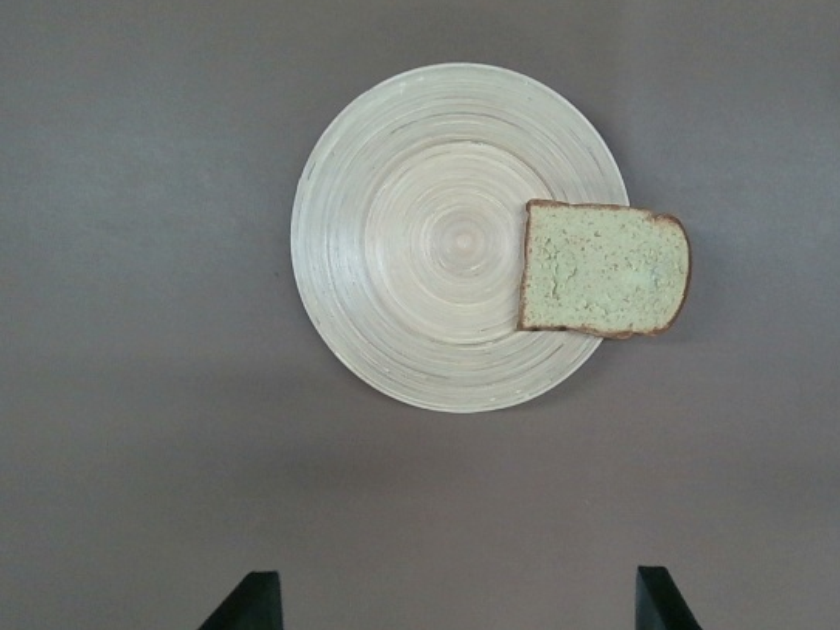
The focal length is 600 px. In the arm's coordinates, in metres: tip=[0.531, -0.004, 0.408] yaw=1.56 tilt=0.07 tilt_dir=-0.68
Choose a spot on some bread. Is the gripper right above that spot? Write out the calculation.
Bread: pixel (607, 273)
Going straight down, the gripper lands at: (507, 359)
Offset right in the picture ≈ 0.086 m
Offset up in the picture ≈ 0.079 m
Picture right, in the arm's axes = (cos(yaw), sin(yaw)) = (cos(1.56), sin(1.56)) = (0.011, 1.000)
Picture up, in the arm's axes = (-sin(yaw), cos(yaw)) = (-1.000, 0.011)
Move = offset right * picture right + offset up * picture up = 0.086 * (0.011, 1.000) + 0.079 * (-1.000, 0.011) = (-0.078, 0.087) m
Goal = tip + move = (0.531, -0.004) + (-0.078, 0.087) = (0.453, 0.083) m
Distance to move = sqrt((-0.078)^2 + 0.087^2) = 0.117 m
Lined up (within 0.02 m)? 0.117 >= 0.02, so no
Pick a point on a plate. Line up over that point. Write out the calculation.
Plate: pixel (421, 177)
Going straight down, the gripper lands at: (507, 359)
Offset right in the picture ≈ -0.075 m
Offset up in the picture ≈ 0.167 m
Picture right, in the arm's axes = (cos(yaw), sin(yaw)) = (cos(1.56), sin(1.56)) = (0.011, 1.000)
Picture up, in the arm's axes = (-sin(yaw), cos(yaw)) = (-1.000, 0.011)
Move = offset right * picture right + offset up * picture up = -0.075 * (0.011, 1.000) + 0.167 * (-1.000, 0.011) = (-0.168, -0.073) m
Goal = tip + move = (0.531, -0.004) + (-0.168, -0.073) = (0.363, -0.077) m
Distance to move = sqrt((-0.168)^2 + (-0.073)^2) = 0.183 m
Lined up before moving (within 0.02 m)? 0.183 >= 0.02, so no
